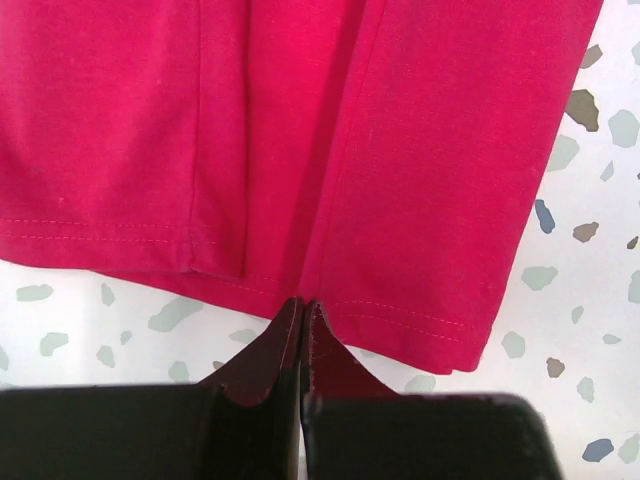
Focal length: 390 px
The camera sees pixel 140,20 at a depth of 6 in.
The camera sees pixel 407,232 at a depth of 6 in.
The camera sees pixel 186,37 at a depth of 6 in.
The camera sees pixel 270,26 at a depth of 6 in.
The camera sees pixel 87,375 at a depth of 8 in.
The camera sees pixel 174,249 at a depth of 7 in.
